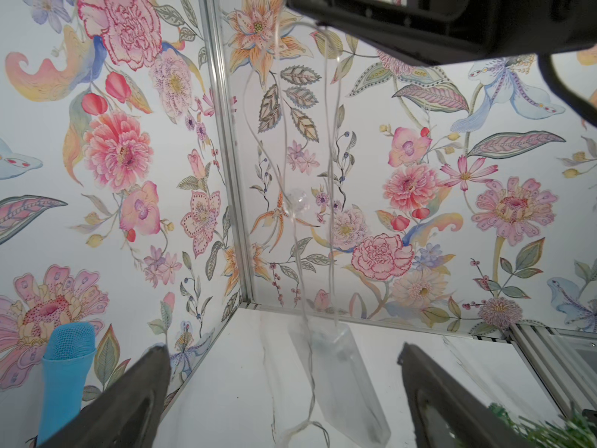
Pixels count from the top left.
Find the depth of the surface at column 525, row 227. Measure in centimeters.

59.8 cm

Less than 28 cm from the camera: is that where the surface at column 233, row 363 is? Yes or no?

No

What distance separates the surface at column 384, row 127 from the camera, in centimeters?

60.2 cm

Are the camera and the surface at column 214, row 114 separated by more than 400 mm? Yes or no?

Yes

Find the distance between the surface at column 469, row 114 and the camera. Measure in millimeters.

554 mm

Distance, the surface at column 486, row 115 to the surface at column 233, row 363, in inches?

29.9 in

